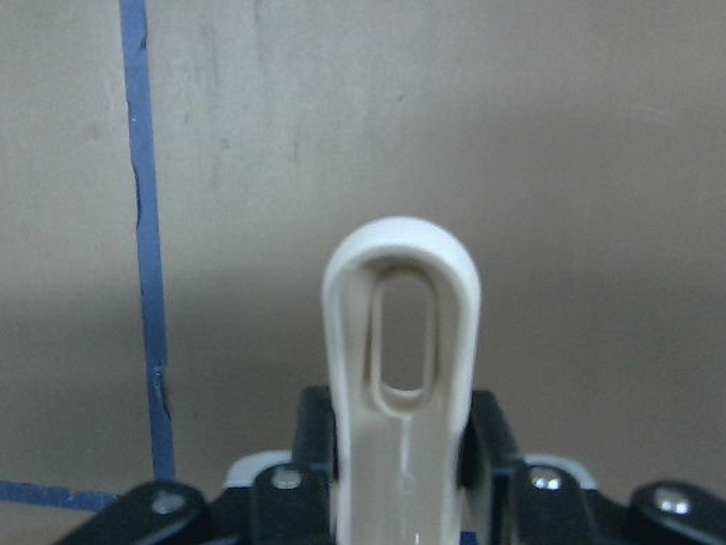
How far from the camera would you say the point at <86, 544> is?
About 0.090 m
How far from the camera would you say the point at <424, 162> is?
About 0.236 m
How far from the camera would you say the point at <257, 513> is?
About 0.096 m
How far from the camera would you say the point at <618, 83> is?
About 0.221 m
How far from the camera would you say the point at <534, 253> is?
About 0.233 m
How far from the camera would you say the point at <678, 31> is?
About 0.216 m
